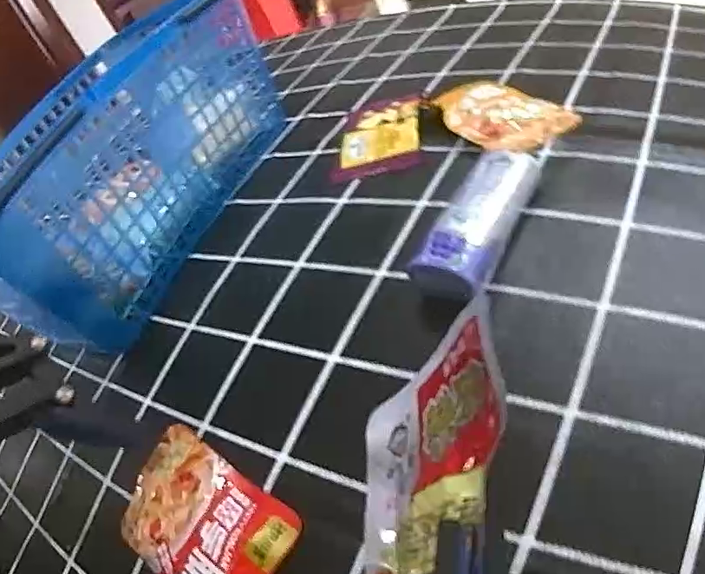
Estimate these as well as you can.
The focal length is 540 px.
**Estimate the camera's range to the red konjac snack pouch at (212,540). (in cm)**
19.3 cm.

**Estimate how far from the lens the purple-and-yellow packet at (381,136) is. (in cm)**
33.8 cm.

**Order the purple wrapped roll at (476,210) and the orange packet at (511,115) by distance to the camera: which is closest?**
The purple wrapped roll.

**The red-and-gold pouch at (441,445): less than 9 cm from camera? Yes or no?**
No.

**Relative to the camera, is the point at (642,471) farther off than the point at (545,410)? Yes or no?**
No.

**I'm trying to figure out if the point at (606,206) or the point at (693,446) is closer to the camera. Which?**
The point at (693,446).

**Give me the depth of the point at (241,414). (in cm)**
25.1 cm.

